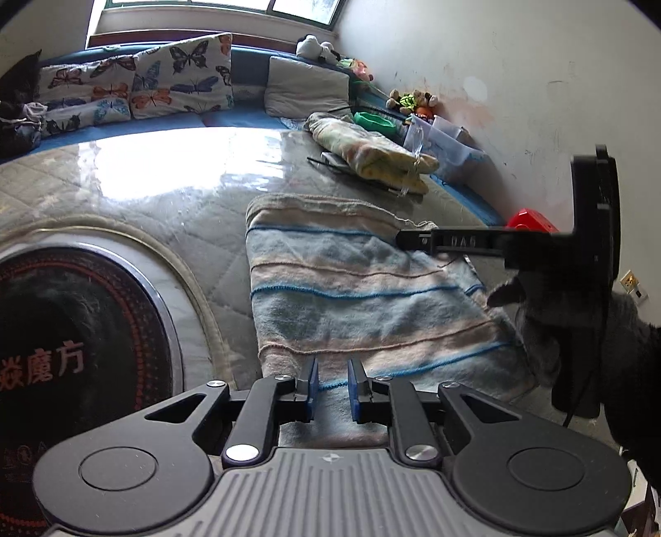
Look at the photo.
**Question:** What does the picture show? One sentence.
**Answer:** A gripper faces a striped towel on a round table with a quilted cover, while a gloved hand holds a black device on the right and cushions and toys sit behind.

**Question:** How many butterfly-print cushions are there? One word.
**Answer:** Two

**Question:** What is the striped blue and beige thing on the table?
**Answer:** A towel

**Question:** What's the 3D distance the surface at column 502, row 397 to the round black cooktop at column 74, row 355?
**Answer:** 11 inches

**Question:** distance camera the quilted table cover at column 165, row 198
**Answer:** 10 inches

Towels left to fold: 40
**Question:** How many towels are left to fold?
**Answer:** 40 towels

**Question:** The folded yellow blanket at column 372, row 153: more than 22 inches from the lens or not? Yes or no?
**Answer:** no

